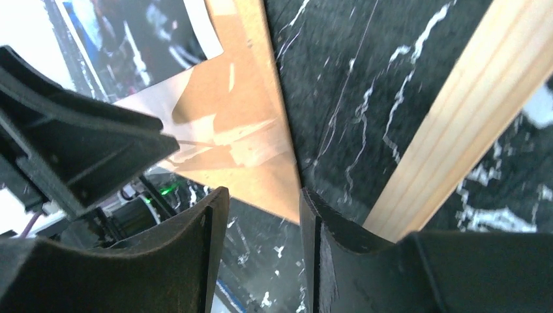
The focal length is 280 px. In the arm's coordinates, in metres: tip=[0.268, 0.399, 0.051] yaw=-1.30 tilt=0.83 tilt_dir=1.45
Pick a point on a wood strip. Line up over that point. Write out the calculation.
Wood strip: pixel (503, 66)
Spot straight below the gripper: (299, 169)
Gap right in the image ≈ 0.077 m
Gap up in the image ≈ 0.078 m
Image right, in the arm's axes = (cos(yaw), sin(yaw)) = (cos(-1.30), sin(-1.30)) = (0.267, -0.964)
Image up, in the arm's axes = (-sin(yaw), cos(yaw)) = (0.964, 0.267)
Move = gap right × image right + gap up × image up = 0.077 × (0.267, -0.964) + 0.078 × (0.964, 0.267) = (0.096, -0.053) m
Target = tip + move = (0.268, 0.399) + (0.096, -0.053) = (0.364, 0.346) m
Length of the move = √(0.096² + (-0.053)²) = 0.110 m
Lined up before moving (within 0.02 m)? 0.110 ≥ 0.02, so no
